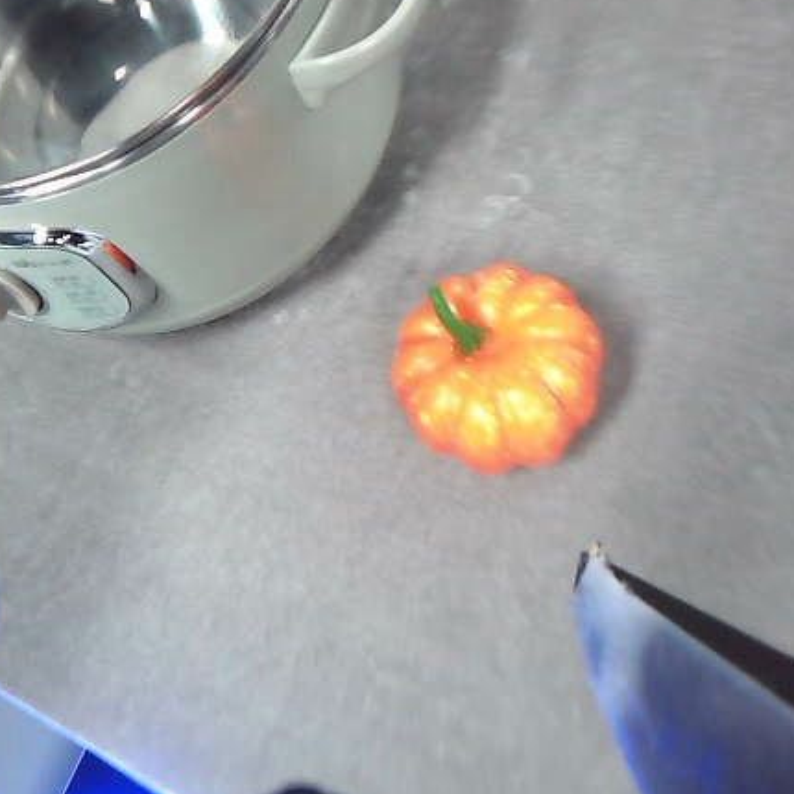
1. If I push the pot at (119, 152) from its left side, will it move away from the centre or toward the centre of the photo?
toward the centre
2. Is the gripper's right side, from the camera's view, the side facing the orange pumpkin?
yes
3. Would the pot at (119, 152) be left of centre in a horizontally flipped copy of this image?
no
